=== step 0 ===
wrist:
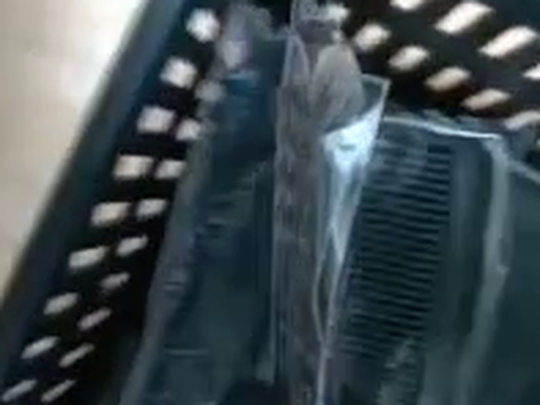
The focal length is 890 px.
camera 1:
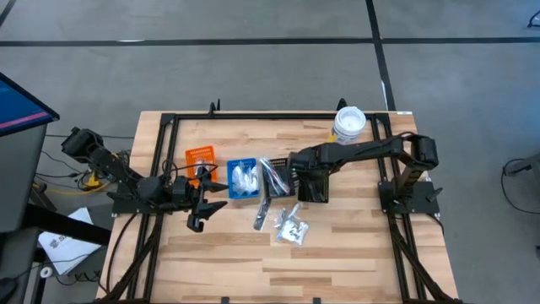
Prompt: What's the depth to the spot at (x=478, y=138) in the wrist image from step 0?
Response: 151 millimetres

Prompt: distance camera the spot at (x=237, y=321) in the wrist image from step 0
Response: 148 millimetres

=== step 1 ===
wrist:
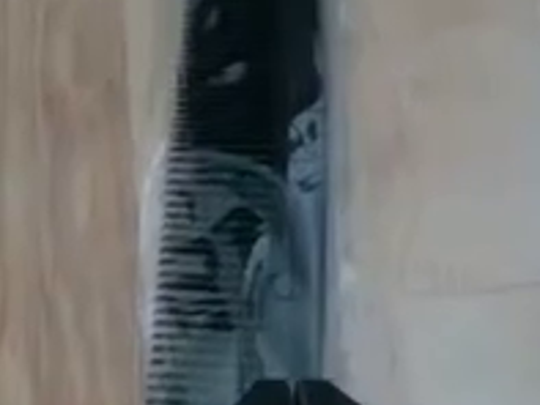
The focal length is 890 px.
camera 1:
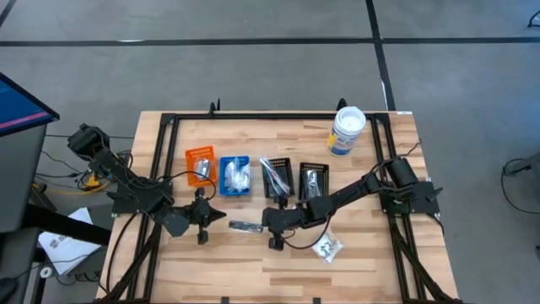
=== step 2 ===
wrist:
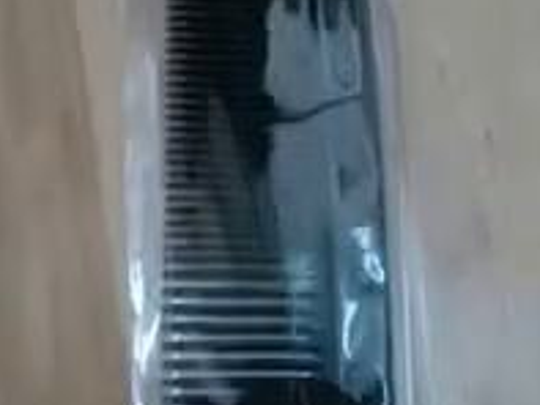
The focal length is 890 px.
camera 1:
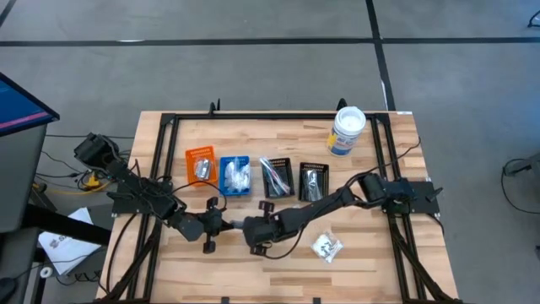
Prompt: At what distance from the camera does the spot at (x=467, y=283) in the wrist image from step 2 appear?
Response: 122 millimetres

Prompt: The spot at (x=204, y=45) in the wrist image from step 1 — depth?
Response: 179 millimetres

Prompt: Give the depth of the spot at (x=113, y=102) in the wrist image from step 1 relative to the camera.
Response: 176 millimetres

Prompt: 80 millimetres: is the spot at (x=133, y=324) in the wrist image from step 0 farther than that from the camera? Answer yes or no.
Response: yes

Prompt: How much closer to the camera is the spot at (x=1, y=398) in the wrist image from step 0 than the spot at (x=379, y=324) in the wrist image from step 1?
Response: 45 millimetres

